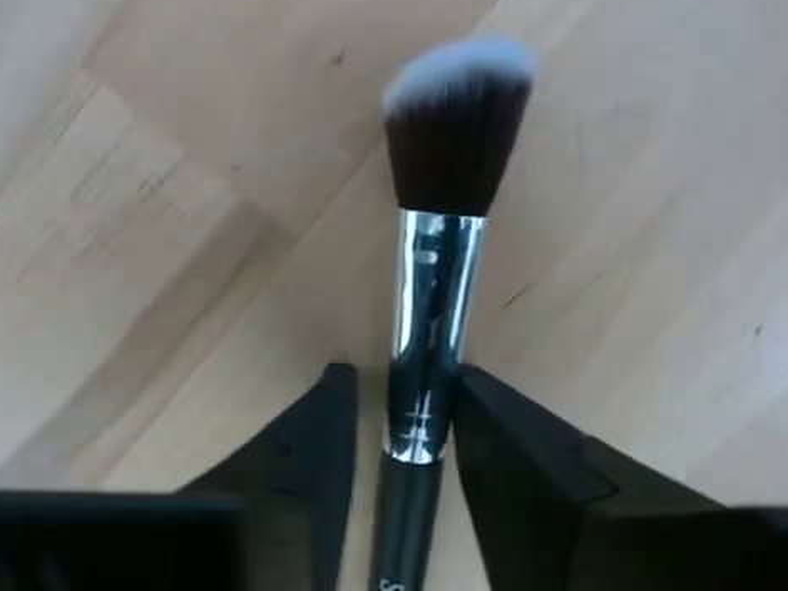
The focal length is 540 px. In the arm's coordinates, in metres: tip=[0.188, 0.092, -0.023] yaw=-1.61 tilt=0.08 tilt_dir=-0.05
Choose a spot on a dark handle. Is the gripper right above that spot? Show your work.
Dark handle: pixel (407, 516)
Spot straight below the gripper: (392, 389)
Gap right in the picture ≈ 0.002 m
Gap up in the picture ≈ -0.017 m
Picture right, in the arm's axes = (cos(yaw), sin(yaw)) = (cos(-1.61), sin(-1.61)) = (-0.039, -0.999)
Picture up, in the arm's axes = (-sin(yaw), cos(yaw)) = (0.999, -0.039)
Move = gap right · picture right + gap up · picture up = 0.002 · (-0.039, -0.999) + (-0.017) · (0.999, -0.039) = (-0.017, -0.001) m
Goal = tip + move = (0.188, 0.092) + (-0.017, -0.001) = (0.171, 0.091) m
Length of the move = √((-0.017)² + (-0.001)²) = 0.017 m
Lined up (within 0.02 m)? 0.017 < 0.02, so yes
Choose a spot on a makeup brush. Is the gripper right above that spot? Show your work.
Makeup brush: pixel (435, 275)
Spot straight below the gripper: (392, 389)
Gap right in the picture ≈ 0.005 m
Gap up in the picture ≈ 0.028 m
Picture right, in the arm's axes = (cos(yaw), sin(yaw)) = (cos(-1.61), sin(-1.61)) = (-0.039, -0.999)
Picture up, in the arm's axes = (-sin(yaw), cos(yaw)) = (0.999, -0.039)
Move = gap right · picture right + gap up · picture up = 0.005 · (-0.039, -0.999) + 0.028 · (0.999, -0.039) = (0.028, -0.006) m
Goal = tip + move = (0.188, 0.092) + (0.028, -0.006) = (0.216, 0.086) m
Length of the move = √(0.028² + (-0.006)²) = 0.029 m
Lined up (within 0.02 m)? 0.029 ≥ 0.02, so no
